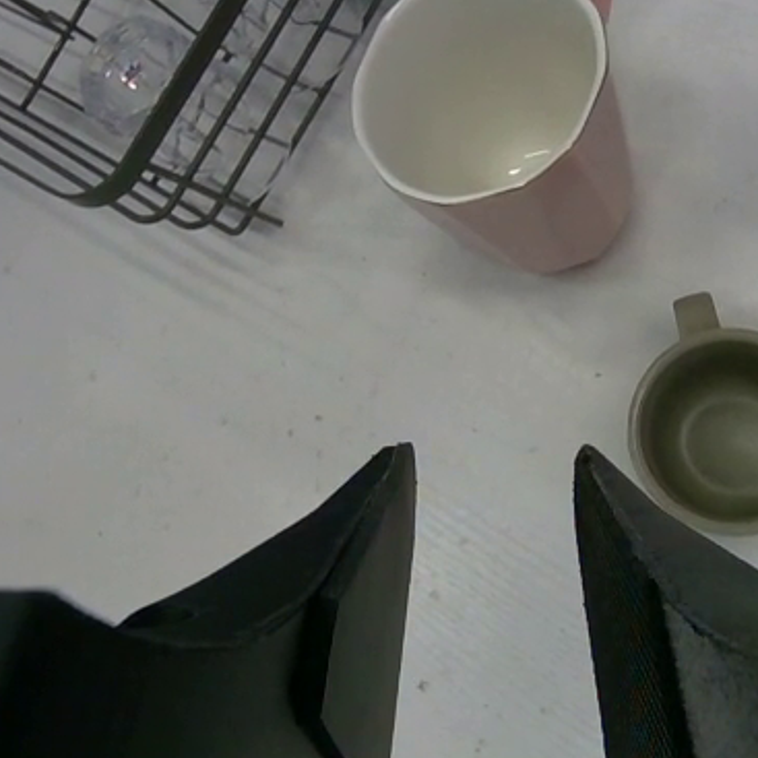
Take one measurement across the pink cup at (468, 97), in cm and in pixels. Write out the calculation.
True size ≈ 8.0 cm
Edges: (354, 107), (612, 85)
Apparent size = √((612 − 354)² + (107 − 85)²) = 259 px
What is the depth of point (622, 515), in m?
0.108
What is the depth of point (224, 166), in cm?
38.6
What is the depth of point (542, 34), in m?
0.264
